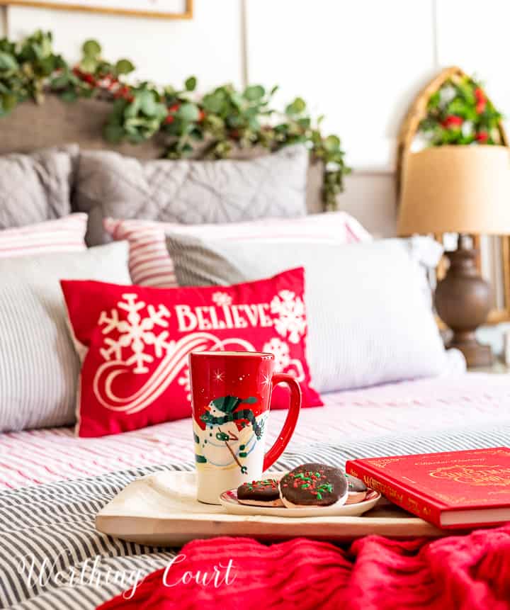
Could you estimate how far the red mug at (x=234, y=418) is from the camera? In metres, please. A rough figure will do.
1.3 m.
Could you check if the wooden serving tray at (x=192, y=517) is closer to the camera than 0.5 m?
No.
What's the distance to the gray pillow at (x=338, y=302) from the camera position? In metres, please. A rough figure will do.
2.3 m.
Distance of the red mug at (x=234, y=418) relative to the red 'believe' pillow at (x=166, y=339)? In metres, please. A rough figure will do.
0.7 m.
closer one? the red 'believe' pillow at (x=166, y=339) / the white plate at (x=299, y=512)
The white plate.
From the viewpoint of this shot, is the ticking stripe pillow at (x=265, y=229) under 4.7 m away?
Yes.
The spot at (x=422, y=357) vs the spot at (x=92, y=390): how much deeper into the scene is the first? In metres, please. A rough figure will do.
0.4 m.
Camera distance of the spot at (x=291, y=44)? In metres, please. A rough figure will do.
3.1 m.
